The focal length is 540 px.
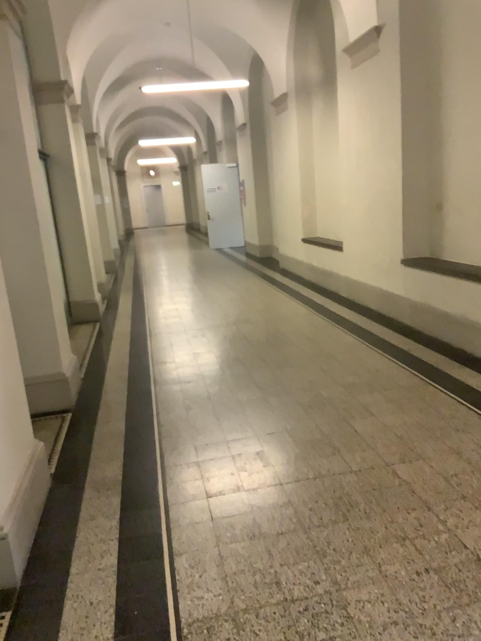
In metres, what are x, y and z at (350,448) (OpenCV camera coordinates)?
(0.65, 0.79, 3.13)

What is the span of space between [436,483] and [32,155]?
3.38 metres

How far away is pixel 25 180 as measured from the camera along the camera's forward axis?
151 inches

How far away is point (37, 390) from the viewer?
4082 millimetres

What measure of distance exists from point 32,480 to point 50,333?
1555 mm

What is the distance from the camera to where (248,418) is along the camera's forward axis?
3.65 meters

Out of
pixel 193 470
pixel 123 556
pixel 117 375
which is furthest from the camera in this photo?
pixel 117 375

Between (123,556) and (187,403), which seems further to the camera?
(187,403)

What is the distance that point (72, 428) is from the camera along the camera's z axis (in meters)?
3.75

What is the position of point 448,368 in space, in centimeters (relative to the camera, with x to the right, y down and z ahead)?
(167, 44, 429)

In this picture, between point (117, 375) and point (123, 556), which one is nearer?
point (123, 556)

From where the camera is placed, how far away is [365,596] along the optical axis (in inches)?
79.5

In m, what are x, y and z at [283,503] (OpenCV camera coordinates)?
(0.21, 0.93, 2.64)

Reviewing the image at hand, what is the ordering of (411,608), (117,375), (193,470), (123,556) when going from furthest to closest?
(117,375)
(193,470)
(123,556)
(411,608)

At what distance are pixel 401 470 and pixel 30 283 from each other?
284cm

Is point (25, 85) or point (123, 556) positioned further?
point (25, 85)

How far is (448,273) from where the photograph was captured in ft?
15.9

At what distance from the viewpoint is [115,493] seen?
2887 mm

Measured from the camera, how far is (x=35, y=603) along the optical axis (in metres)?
2.12

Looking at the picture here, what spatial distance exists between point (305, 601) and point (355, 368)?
104 inches

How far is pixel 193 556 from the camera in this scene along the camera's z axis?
232cm

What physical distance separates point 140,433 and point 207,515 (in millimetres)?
1112

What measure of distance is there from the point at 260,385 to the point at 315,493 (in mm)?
1583
